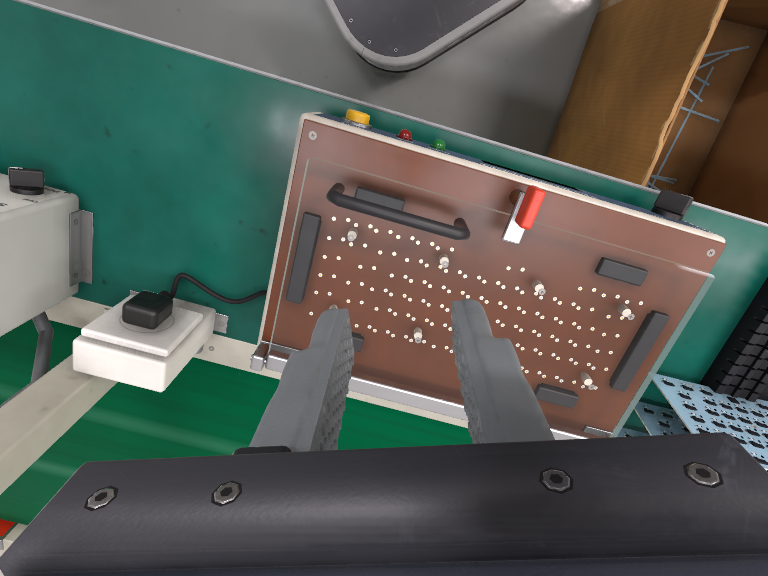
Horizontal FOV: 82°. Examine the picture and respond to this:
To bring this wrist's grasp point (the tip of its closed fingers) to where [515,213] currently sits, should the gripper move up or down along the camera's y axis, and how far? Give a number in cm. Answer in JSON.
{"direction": "up", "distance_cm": 7.6}

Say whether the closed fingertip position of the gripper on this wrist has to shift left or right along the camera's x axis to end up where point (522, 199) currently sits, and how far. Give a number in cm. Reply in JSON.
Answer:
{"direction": "right", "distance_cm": 10.5}

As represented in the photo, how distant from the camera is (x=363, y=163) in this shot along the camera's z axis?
0.381m

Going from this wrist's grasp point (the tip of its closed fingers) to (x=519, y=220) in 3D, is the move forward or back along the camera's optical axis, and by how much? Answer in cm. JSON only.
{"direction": "forward", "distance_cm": 18.3}

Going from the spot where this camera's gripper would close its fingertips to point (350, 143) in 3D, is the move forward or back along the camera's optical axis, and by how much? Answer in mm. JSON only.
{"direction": "forward", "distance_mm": 212}

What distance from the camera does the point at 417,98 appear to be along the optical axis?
1.123 meters

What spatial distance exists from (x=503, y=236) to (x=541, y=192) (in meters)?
0.050

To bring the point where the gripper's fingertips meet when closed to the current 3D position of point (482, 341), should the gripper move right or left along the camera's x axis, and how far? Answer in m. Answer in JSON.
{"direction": "right", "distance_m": 0.022}

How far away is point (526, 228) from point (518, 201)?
27 millimetres

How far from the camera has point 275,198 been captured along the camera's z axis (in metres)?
0.480

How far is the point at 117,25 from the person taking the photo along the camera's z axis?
1.092 meters

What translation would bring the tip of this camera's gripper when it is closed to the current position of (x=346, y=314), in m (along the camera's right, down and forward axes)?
(-0.020, -0.005, -0.007)

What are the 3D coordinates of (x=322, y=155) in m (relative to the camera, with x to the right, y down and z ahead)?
(-0.053, -0.114, 0.380)

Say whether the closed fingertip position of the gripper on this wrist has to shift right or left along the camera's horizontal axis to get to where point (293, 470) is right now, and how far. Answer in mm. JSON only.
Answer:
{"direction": "left", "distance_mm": 21}

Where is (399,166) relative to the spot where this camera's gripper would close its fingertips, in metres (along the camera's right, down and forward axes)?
(0.007, -0.120, 0.217)

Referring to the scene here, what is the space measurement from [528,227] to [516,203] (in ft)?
0.087

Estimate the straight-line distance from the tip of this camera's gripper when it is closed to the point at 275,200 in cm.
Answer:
35.9

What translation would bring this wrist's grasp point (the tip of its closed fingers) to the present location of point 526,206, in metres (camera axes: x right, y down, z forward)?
(0.103, -0.077, 0.176)

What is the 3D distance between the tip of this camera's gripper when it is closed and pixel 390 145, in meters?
0.251

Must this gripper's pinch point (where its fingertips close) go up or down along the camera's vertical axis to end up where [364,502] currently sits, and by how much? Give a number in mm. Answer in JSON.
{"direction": "down", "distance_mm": 17}
